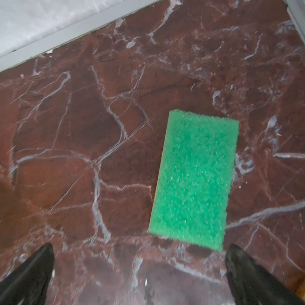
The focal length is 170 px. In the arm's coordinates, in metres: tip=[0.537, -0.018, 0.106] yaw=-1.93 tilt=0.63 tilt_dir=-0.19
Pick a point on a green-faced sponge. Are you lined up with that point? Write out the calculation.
Green-faced sponge: pixel (194, 179)
Where the gripper would land if lowered straight down: (146, 216)
Offset right in the picture ~ 0.049 m
Offset up in the picture ~ 0.038 m
Picture right, in the arm's axes = (cos(yaw), sin(yaw)) = (cos(-1.93), sin(-1.93)) = (-0.352, -0.936)
Picture up, in the arm's axes = (-sin(yaw), cos(yaw)) = (0.936, -0.352)
Move = offset right * picture right + offset up * picture up = 0.049 * (-0.352, -0.936) + 0.038 * (0.936, -0.352) = (0.018, -0.059) m
New position = tip + move = (0.537, -0.018) + (0.018, -0.059) = (0.555, -0.077) m
Length of the move = sqrt(0.018**2 + (-0.059)**2) = 0.062 m
Lined up (within 0.02 m)? 0.062 >= 0.02, so no
